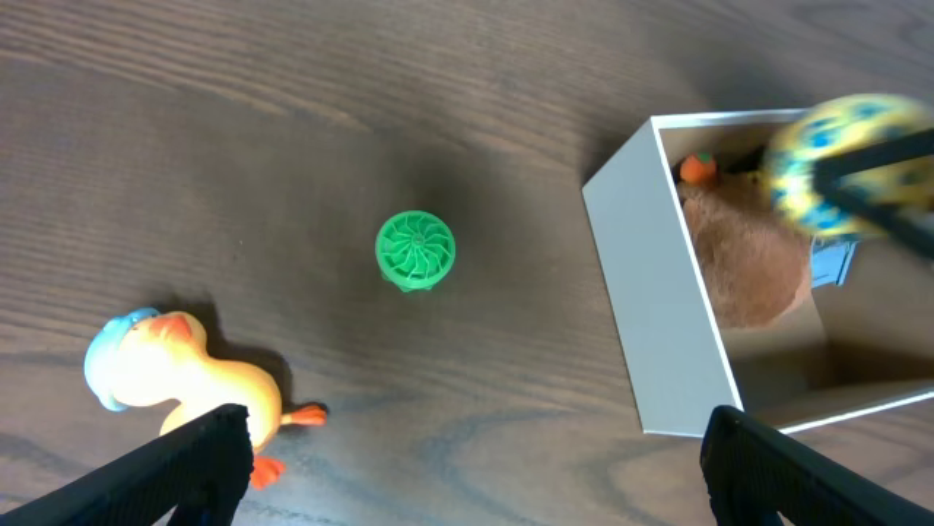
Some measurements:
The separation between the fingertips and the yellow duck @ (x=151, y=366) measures 22.0 centimetres.
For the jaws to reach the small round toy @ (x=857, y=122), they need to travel 17.7 centimetres to the right, 3.6 centimetres up and 15.1 centimetres forward.
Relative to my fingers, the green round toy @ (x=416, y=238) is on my left.
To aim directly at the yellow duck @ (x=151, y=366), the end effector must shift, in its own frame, down.
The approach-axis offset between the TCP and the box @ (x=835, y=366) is 22.9 centimetres.
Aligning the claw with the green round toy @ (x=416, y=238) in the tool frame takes 3.5 centimetres to the left and 4.8 centimetres down.
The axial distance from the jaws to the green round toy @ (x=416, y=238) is 20.9 centimetres.
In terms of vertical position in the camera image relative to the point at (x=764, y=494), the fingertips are further up.
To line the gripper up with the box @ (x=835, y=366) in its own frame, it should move 29.0 centimetres to the right and 16.6 centimetres down.
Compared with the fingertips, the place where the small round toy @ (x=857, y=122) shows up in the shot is higher.
